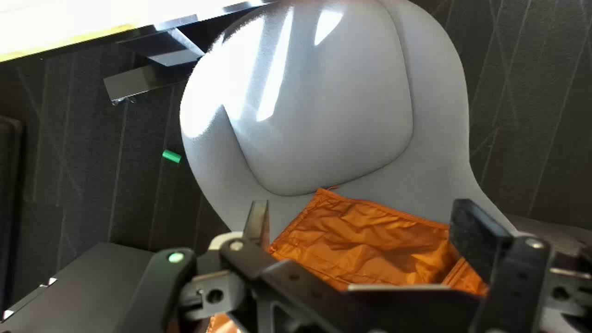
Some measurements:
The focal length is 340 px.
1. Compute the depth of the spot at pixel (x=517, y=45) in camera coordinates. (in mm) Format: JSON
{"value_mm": 1126}
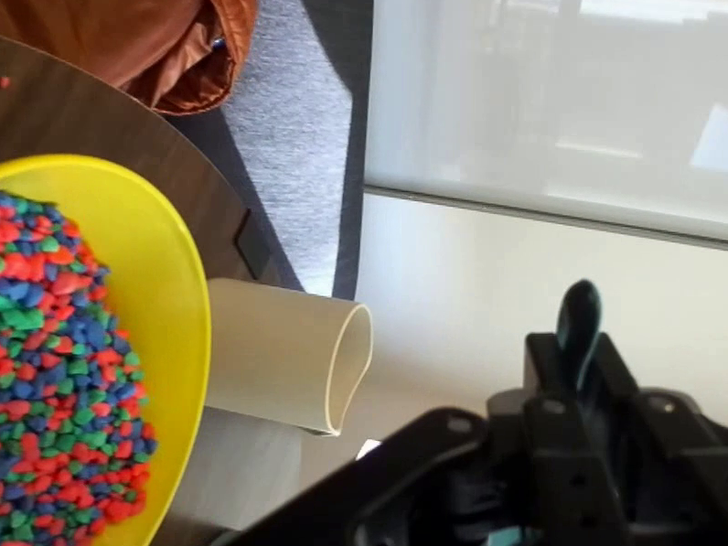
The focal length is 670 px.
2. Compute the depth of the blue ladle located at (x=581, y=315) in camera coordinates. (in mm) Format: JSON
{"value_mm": 151}
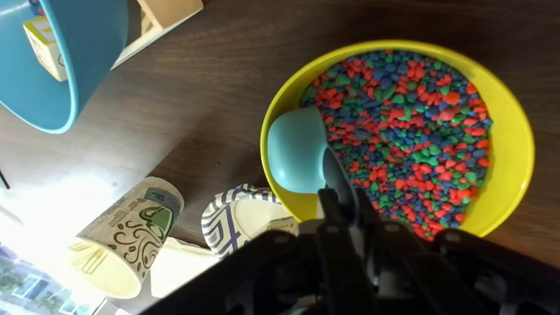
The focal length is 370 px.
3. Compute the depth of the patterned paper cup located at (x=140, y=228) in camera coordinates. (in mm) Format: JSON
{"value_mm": 383}
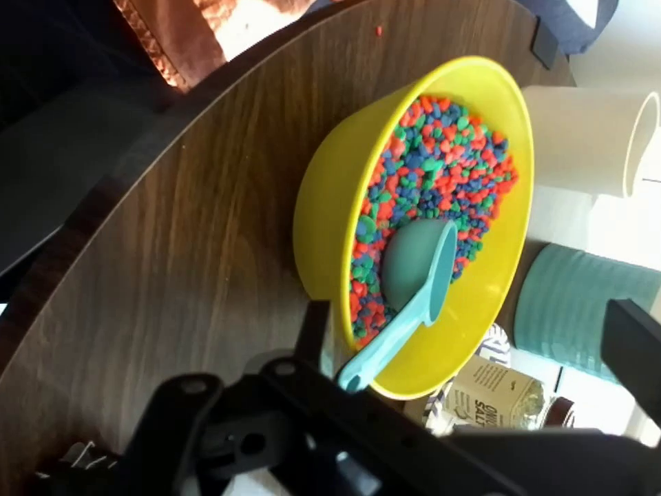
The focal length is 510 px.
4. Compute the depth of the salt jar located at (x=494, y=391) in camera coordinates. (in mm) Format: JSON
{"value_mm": 387}
